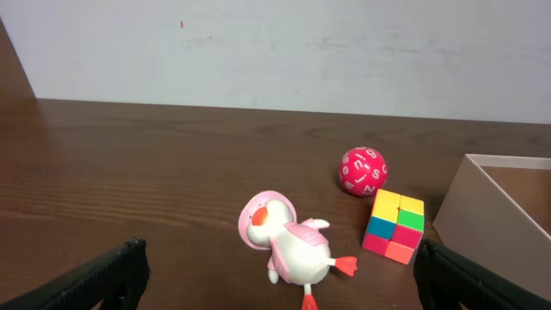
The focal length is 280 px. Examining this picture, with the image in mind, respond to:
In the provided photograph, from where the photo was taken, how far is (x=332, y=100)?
59.4cm

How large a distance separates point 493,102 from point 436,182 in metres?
0.32

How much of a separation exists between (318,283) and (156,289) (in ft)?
0.50

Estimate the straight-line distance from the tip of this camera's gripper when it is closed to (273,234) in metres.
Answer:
0.18

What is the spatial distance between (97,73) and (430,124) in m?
0.70

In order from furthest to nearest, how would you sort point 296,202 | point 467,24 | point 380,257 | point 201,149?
point 467,24 → point 201,149 → point 296,202 → point 380,257

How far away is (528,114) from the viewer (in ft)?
1.98

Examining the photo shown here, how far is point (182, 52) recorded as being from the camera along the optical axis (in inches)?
21.42

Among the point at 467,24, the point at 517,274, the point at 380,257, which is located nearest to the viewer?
the point at 517,274

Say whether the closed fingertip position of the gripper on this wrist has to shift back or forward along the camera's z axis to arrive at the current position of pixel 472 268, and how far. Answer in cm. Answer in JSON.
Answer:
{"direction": "back", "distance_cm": 2.4}

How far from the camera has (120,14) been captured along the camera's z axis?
0.51 m

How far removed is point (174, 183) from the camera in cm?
38.4

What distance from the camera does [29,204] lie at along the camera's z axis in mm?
338

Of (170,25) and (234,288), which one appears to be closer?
(234,288)

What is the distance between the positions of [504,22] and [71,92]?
34.18 inches

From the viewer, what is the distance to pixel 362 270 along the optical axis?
0.28m

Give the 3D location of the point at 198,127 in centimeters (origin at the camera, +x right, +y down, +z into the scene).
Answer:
(-15.0, -5.2, 52.6)

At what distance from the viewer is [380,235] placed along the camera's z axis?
0.28 metres

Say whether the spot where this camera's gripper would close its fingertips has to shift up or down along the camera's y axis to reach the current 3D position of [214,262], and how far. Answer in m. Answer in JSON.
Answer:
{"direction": "down", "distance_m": 0.074}

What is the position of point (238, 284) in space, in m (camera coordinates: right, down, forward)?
(-0.038, 0.121, 0.262)

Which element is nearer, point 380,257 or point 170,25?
point 380,257

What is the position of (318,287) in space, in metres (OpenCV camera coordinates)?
(0.038, 0.124, 0.264)

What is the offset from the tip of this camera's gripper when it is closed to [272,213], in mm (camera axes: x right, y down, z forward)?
(-4, 23, 179)

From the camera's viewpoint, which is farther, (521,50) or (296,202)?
(521,50)

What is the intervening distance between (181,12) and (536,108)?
755mm

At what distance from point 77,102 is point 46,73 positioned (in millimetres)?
74

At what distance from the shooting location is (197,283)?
0.858 feet
